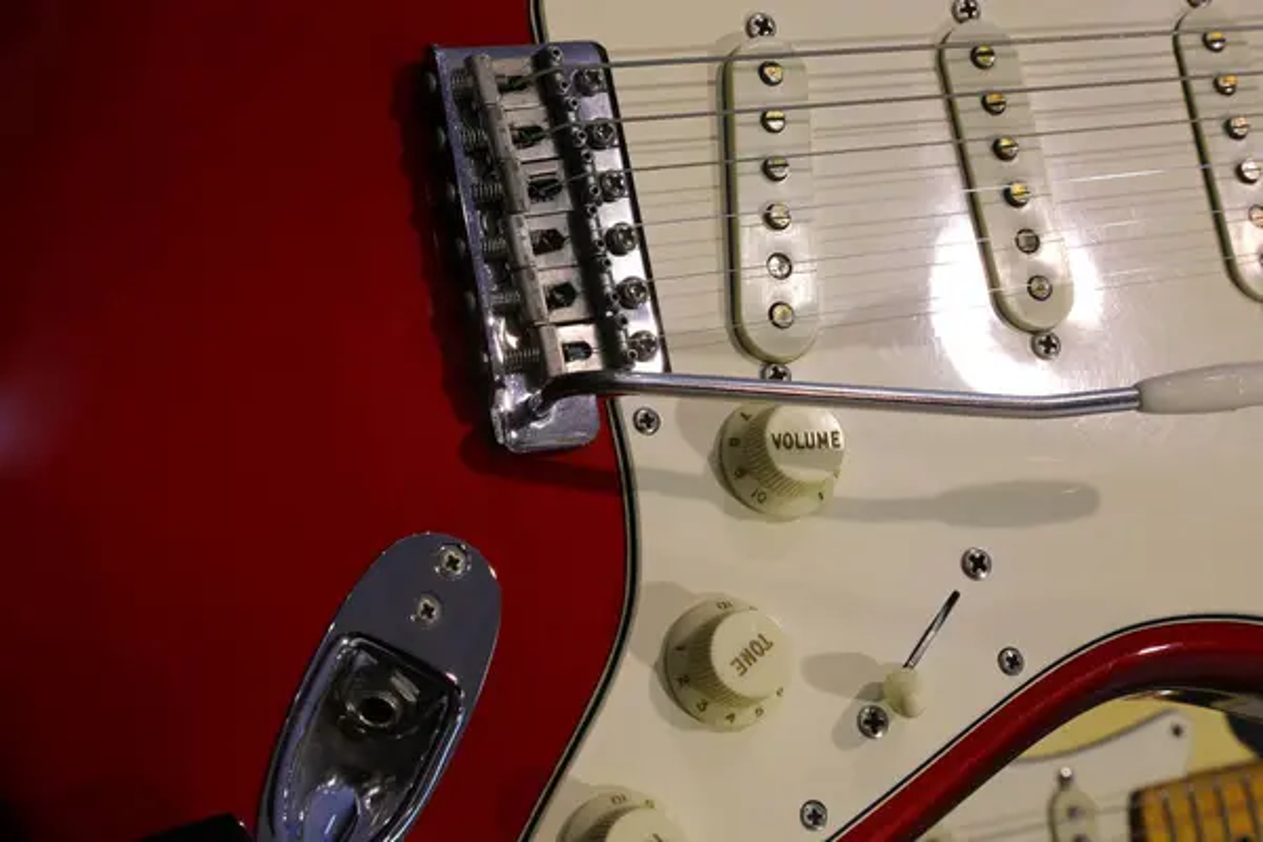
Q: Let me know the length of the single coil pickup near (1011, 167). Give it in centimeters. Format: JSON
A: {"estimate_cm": 7.2}
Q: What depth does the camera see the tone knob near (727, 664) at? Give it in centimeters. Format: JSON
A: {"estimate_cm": 36.8}
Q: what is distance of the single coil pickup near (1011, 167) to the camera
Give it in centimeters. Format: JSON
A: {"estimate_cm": 42.8}
